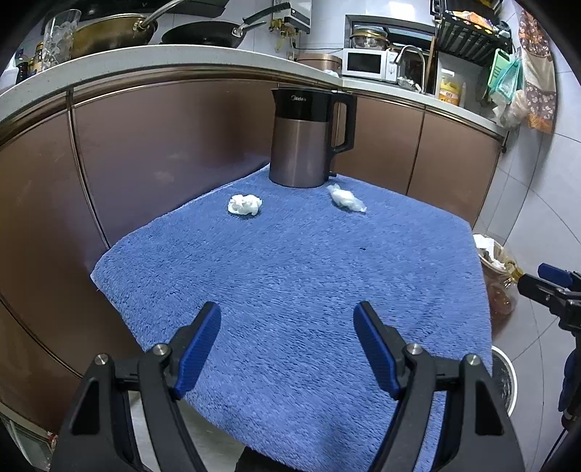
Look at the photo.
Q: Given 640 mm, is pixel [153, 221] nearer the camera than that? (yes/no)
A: yes
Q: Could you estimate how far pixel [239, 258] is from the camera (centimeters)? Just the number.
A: 31.1
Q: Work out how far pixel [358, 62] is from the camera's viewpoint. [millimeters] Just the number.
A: 1162
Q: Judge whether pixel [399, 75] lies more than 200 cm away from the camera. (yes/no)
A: no
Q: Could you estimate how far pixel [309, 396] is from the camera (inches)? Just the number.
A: 6.5
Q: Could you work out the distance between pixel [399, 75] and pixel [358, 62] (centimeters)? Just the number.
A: 32.0
